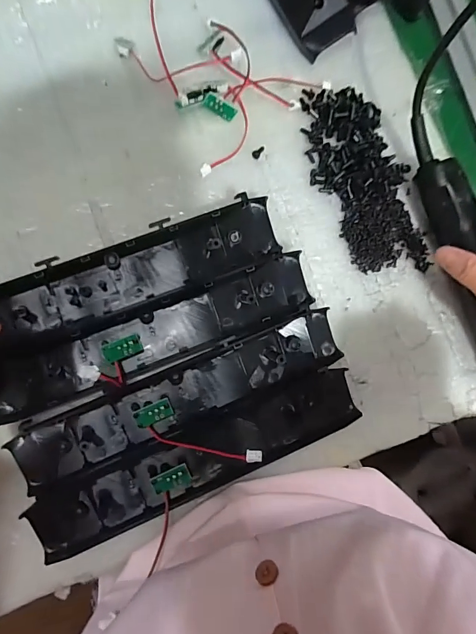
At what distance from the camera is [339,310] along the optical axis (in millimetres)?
351

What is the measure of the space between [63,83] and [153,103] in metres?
0.08

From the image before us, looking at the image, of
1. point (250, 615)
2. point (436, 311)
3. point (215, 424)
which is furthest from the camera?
point (436, 311)

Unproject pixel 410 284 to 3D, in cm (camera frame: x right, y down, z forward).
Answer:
(15.6, -2.8, 36.6)

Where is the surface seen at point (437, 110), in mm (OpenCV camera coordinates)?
(193, -201, 404)

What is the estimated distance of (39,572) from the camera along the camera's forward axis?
27.6 cm

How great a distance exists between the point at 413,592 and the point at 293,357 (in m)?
0.19

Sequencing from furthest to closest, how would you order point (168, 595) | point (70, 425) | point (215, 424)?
point (215, 424), point (70, 425), point (168, 595)

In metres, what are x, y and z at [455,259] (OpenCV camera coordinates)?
(0.167, -0.043, 0.314)

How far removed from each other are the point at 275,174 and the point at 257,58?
110mm

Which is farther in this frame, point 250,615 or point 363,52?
point 363,52

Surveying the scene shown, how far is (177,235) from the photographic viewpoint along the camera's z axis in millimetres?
329

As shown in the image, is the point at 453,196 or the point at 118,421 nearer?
the point at 118,421

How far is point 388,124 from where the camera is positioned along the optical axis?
38.3cm

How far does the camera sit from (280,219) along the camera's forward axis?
35.2 centimetres

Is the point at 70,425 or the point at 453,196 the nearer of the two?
the point at 70,425

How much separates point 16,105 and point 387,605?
17.05 inches

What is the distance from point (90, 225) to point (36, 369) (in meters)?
0.13

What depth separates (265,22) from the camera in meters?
0.37

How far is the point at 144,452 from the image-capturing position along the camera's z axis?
0.30 meters

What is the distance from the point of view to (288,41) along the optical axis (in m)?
0.37

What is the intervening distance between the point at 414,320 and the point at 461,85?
0.24m

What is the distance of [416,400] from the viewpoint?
35.2 centimetres
